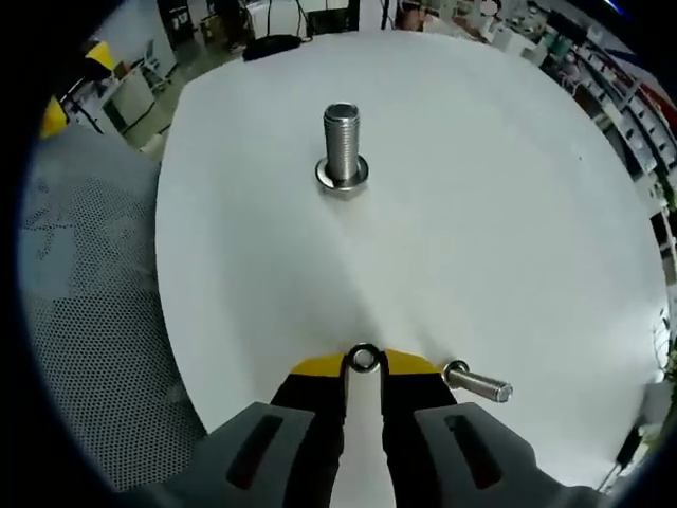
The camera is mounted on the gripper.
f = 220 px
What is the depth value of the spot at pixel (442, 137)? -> That's 0.189 metres.
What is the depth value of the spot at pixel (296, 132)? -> That's 0.184 metres.
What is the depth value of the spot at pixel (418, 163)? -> That's 0.175 metres.
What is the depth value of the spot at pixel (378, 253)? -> That's 0.148 metres.
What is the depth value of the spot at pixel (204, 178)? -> That's 0.166 metres.
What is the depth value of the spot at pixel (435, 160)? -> That's 0.178 metres.
